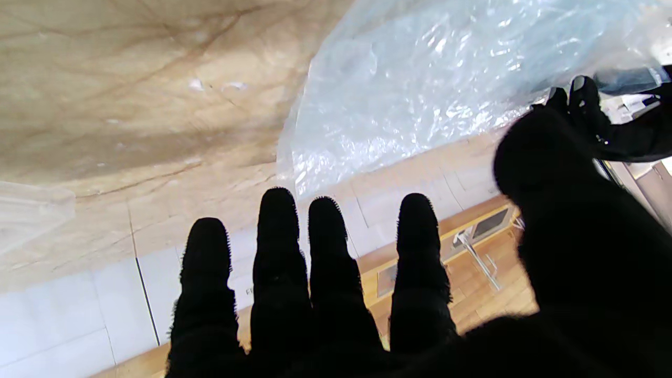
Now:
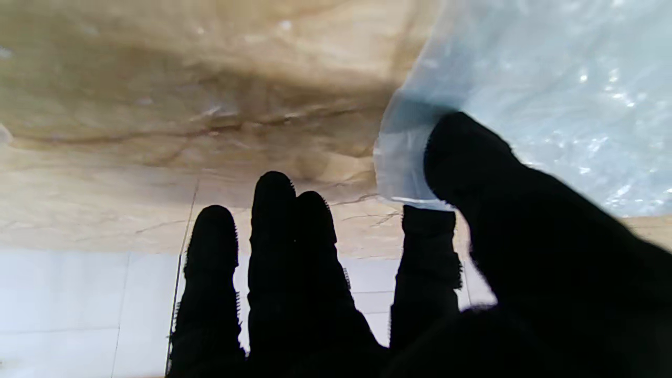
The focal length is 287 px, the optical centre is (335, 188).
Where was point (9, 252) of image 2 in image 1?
out of view
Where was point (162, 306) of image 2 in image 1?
[134, 301]
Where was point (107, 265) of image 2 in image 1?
[74, 285]
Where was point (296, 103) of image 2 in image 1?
[227, 151]
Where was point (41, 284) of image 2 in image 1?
[20, 318]
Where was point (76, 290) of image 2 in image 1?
[54, 312]
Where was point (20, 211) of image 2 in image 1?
[29, 251]
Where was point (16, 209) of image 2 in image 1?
[27, 250]
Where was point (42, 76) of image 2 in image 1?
[115, 169]
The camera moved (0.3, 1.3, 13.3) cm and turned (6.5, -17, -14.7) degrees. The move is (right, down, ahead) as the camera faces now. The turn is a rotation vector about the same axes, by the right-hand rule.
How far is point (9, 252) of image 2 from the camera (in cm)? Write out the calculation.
Match in image 1: out of view, so can't triangulate
Estimated depth ≈ 28.5 cm
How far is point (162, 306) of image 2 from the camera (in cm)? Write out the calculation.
Match in image 1: (134, 301)
Lens distortion: small
Corrected for the turn = (134, 301) rotated by (-6.5, 17, 14.7) degrees = (214, 280)
Disparity in x = 214 − 162 = 52 px
Pixels from centre = 214 − 335 = -121 px
Depth = (focal length × move right − pixels from centre × move ahead) ÷ disparity = (287 × 0.3 − (-121) × 13.3) ÷ 52 = (86.1 − (-1609.3)) ÷ 52 = 1695.4 ÷ 52 = 32.6 cm
